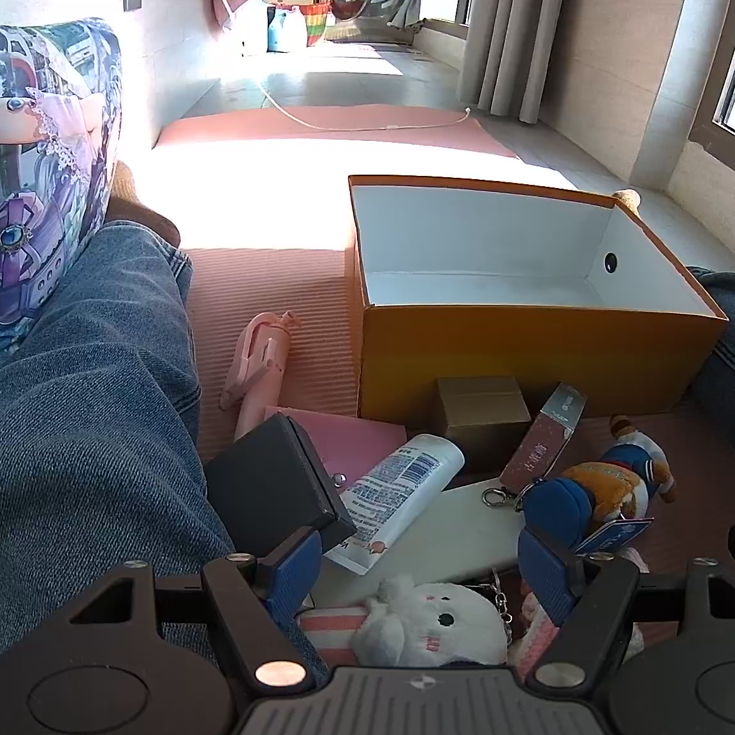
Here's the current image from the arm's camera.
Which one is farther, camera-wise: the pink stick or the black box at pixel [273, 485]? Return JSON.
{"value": "pink stick"}
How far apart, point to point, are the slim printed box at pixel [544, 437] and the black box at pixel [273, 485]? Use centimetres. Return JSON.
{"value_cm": 15.8}
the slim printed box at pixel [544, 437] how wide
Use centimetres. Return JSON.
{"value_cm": 2.4}
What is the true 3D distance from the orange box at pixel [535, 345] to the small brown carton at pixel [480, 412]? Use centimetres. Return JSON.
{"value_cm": 5.8}
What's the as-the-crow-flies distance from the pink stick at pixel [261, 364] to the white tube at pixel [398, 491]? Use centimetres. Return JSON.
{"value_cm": 14.0}
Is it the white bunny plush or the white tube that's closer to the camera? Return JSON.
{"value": "white bunny plush"}
